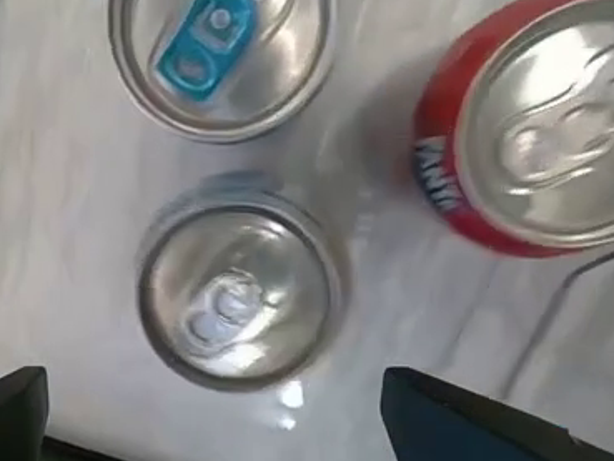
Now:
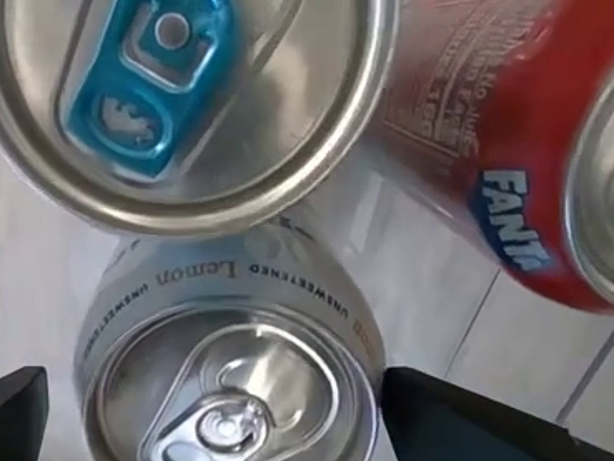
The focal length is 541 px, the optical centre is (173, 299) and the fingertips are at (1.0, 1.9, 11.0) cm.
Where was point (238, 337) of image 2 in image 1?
[248, 236]
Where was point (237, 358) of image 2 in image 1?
[245, 252]
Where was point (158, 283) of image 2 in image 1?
[199, 197]
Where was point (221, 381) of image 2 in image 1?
[234, 268]
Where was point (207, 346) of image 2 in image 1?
[225, 242]
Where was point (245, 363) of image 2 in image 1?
[251, 256]
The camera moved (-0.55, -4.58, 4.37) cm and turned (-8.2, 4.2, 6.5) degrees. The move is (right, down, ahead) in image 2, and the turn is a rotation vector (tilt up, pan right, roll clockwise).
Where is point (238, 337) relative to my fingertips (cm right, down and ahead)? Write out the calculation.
In image 1: (248, 236)
Lens distortion: small
Corrected for the turn = (248, 236) rotated by (8.2, -4.2, -6.5) degrees = (197, 150)
Shift in y = 150 − 337 = -187 px
Pixels from centre = 150 − 299 = -149 px
Depth = (focal length × move down − pixels from centre × move ahead) / shift = (541 × (-4.58) − (-149) × 4.37) / (-187) = (-2477.78 − (-651.13)) / (-187) = -1826.65 / (-187) = 9.8 cm
Right of the camera = (x − centre x) × depth / focal length = (238 − 173) × 9.8 / 541 = 1.2 cm
Down from the camera = (y − centre y) × depth / focal length = (337 − 299) × 9.8 / 541 = 0.7 cm
From the fingertips = (right, down, depth) − fingertips = (1.2, 0.7, 9.8) − (1.0, 1.9, 11.0) = (0.2, -1.2, -1.2) cm
Would closing now pinch that exact spot? maybe
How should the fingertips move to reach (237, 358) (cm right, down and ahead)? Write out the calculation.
In image 1: (245, 252)
Lens distortion: small
Corrected for the turn = (245, 252) rotated by (8.2, -4.2, -6.5) degrees = (196, 167)
Shift in y = 167 − 358 = -191 px
Pixels from centre = 167 − 299 = -132 px
Depth = (focal length × move down − pixels from centre × move ahead) / shift = (541 × (-4.58) − (-132) × 4.37) / (-191) = (-2477.78 − (-576.84)) / (-191) = -1900.94 / (-191) = 10.0 cm
Right of the camera = (x − centre x) × depth / focal length = (237 − 173) × 10.0 / 541 = 1.2 cm
Down from the camera = (y − centre y) × depth / focal length = (358 − 299) × 10.0 / 541 = 1.1 cm
From the fingertips = (right, down, depth) − fingertips = (1.2, 1.1, 10.0) − (1.0, 1.9, 11.0) = (0.2, -0.8, -1.0) cm
Would closing now pinch that exact spot? maybe
